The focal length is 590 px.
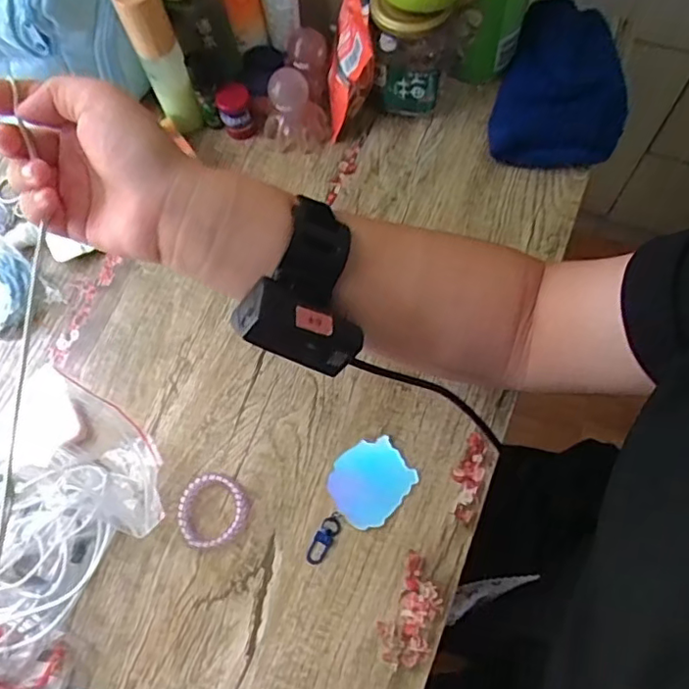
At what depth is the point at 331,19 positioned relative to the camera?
58.6cm

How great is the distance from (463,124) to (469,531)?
355 mm

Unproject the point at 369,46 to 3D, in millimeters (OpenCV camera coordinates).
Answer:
(19, -234, 474)

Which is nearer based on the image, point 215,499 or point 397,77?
point 215,499

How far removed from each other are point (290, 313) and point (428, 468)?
0.599ft

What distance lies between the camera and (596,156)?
49.8 centimetres

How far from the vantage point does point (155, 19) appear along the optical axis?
45.3cm

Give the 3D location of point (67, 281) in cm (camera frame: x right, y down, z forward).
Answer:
(-23.5, -5.3, 51.0)

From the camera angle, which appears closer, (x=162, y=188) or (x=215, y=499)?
(x=162, y=188)

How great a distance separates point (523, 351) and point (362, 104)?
0.896ft

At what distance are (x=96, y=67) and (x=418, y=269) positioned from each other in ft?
1.13

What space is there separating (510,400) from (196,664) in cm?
28.6

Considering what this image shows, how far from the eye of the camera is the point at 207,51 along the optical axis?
19.83 inches

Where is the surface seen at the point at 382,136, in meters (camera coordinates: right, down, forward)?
(0.035, -0.187, 0.542)

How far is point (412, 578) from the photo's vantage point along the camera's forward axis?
0.41 meters

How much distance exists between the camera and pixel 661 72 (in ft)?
2.71

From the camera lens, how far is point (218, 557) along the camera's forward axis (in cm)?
42.1

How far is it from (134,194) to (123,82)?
0.897 feet

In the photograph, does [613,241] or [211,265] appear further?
[613,241]

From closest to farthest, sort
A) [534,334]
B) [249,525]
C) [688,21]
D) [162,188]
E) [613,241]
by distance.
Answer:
[162,188], [534,334], [249,525], [688,21], [613,241]

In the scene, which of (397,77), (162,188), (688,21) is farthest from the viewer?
(688,21)

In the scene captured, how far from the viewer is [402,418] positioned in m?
0.45

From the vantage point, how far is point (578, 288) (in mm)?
356
